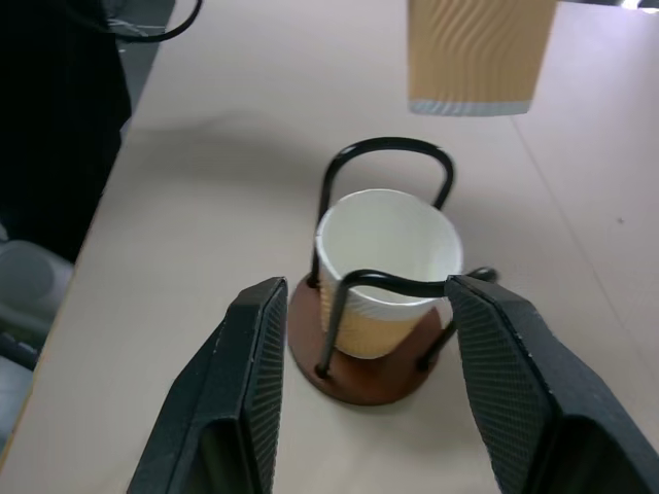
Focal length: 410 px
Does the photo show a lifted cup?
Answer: yes
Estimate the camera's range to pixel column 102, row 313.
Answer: ~26.9 cm
